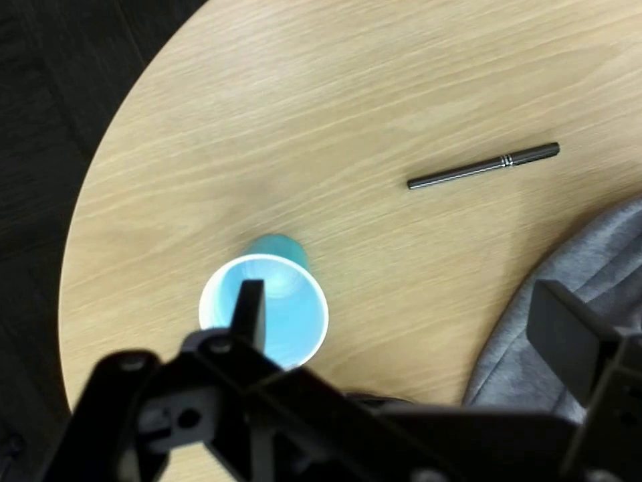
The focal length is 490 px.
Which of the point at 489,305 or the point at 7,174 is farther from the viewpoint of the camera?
the point at 7,174

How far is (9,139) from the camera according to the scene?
1.184m

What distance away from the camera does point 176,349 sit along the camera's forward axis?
1.641 feet

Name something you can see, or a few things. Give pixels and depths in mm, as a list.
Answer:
- black pen (480, 166): 446 mm
- cup (296, 311): 427 mm

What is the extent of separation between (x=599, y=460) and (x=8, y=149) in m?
1.408

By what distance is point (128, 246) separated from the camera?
1.519 ft

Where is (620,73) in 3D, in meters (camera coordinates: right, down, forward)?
(0.257, -0.144, 0.432)

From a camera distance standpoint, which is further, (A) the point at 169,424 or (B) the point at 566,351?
(B) the point at 566,351

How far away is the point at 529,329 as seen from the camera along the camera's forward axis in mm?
165

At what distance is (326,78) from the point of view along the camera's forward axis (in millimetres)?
427

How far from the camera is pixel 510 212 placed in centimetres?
46.7

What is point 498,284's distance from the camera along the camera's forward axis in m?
0.488

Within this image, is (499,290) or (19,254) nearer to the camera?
(499,290)

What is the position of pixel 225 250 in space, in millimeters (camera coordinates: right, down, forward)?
(-93, 9, 470)

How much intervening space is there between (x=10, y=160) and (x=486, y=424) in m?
1.388

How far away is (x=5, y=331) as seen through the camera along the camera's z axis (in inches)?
52.33

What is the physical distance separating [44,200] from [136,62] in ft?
1.402

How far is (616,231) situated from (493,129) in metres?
0.135
